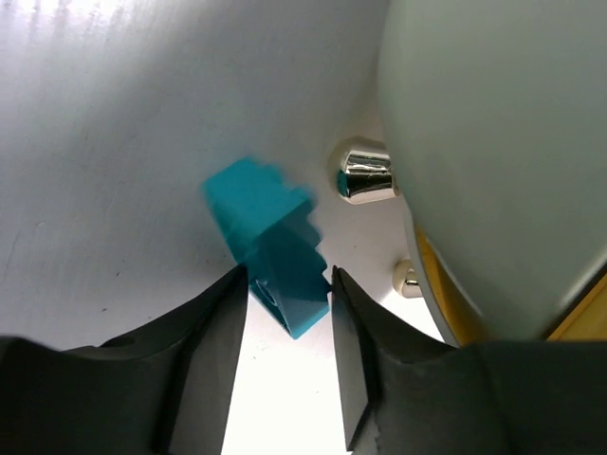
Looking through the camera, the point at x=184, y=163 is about 11cm away.
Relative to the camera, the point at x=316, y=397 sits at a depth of 30cm.
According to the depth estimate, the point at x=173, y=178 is 11cm from the camera.
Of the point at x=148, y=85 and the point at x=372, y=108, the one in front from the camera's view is the point at x=148, y=85.
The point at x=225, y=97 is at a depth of 10cm.
